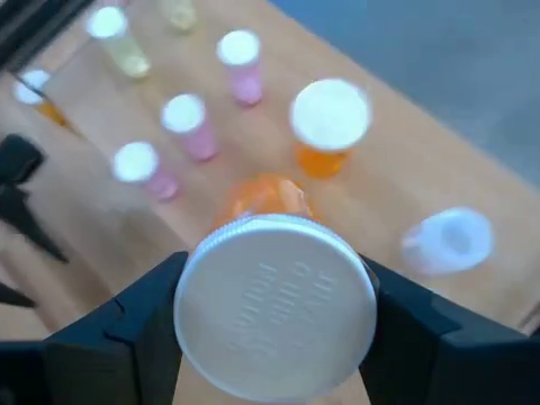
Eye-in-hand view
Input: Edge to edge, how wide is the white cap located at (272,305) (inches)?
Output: 1.7 inches
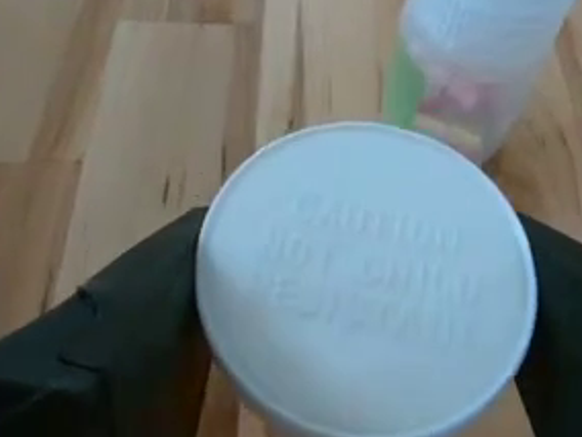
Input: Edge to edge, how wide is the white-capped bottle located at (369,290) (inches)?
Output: 1.7 inches
